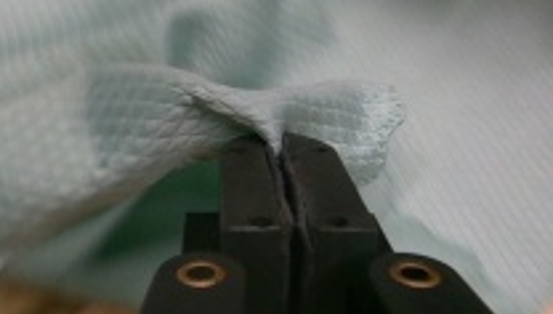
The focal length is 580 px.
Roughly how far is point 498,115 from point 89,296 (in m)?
0.121

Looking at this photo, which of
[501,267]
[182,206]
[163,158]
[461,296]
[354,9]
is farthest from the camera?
[354,9]

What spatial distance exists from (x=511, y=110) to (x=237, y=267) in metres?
0.124

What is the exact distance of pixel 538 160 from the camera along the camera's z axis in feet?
0.543

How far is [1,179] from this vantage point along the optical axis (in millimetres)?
94

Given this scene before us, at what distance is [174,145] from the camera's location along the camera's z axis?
99mm

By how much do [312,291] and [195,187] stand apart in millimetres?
52

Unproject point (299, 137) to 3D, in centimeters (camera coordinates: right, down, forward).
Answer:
(0.4, -0.4, 10.6)

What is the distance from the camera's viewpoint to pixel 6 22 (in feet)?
0.480

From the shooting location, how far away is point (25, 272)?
0.122 meters

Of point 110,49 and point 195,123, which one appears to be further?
point 110,49

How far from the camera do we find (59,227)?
103mm

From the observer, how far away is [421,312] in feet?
0.218

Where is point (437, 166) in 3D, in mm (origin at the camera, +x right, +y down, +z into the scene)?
(42, 2, 158)

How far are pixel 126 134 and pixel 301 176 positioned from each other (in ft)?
0.103

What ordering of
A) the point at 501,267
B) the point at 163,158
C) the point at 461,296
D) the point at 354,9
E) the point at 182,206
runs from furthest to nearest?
1. the point at 354,9
2. the point at 501,267
3. the point at 182,206
4. the point at 163,158
5. the point at 461,296

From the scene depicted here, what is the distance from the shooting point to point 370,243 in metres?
0.079

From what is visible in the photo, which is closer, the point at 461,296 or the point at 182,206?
the point at 461,296

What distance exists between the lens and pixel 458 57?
0.173m

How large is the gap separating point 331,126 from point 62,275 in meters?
0.061

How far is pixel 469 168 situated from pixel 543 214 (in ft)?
0.073

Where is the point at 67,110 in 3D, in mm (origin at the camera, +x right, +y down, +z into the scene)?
(-38, -8, 101)

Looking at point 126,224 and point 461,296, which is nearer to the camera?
point 461,296
